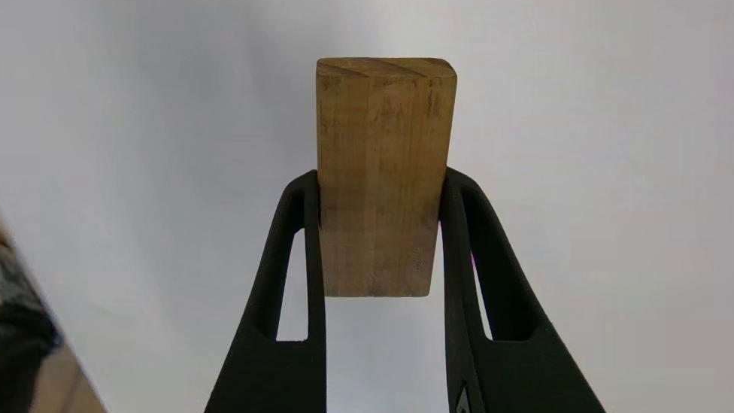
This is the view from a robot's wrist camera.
the depth at point x=545, y=98 (cm)? Return JSON.
=> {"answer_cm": 29.6}
What is the direct line distance between point x=186, y=272 and point x=545, y=98 (cm)? Return JSON.
=> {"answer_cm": 24.6}
How far off is point x=254, y=7 from whoever took this picture (cm)? Return JSON.
=> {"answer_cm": 25.3}
In this picture, how far from the camera is point x=277, y=154 (cm)? Return JSON.
=> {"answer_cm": 28.5}
camera to point x=237, y=171 distance pls
Measure in cm. Return JSON.
=> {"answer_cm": 28.5}
